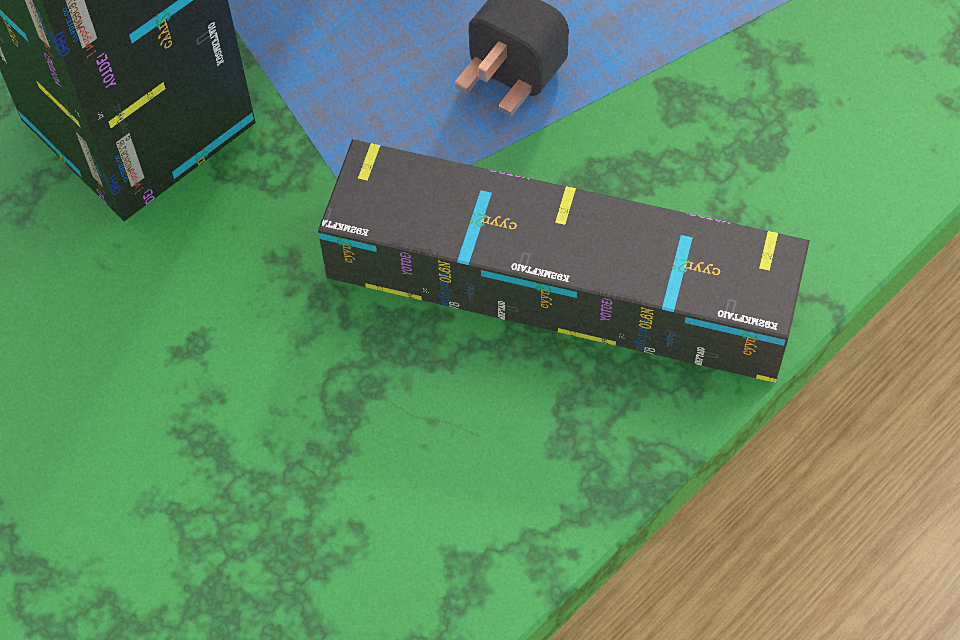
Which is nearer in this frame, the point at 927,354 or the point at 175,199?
the point at 175,199

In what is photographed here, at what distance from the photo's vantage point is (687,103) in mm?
739

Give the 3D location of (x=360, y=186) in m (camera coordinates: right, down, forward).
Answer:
(-0.046, -0.052, 0.676)

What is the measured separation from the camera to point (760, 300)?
64.9cm

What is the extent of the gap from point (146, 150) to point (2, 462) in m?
0.135

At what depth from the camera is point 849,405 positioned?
5.190 feet

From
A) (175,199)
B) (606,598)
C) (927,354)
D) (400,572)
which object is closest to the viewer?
(400,572)

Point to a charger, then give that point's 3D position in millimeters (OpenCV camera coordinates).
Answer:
[515,48], at (15, -112, 717)

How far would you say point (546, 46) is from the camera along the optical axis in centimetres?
71.5

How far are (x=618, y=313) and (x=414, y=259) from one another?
0.264 ft

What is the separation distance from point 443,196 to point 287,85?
0.114 m

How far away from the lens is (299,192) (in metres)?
0.721

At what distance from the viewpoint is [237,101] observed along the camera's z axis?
717mm

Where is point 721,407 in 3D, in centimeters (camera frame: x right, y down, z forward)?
(9.3, 3.4, 67.0)

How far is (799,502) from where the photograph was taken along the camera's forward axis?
1537 mm

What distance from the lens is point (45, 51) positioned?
0.632 meters

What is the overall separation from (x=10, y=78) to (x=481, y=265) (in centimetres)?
21.1

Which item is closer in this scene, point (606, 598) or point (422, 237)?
point (422, 237)
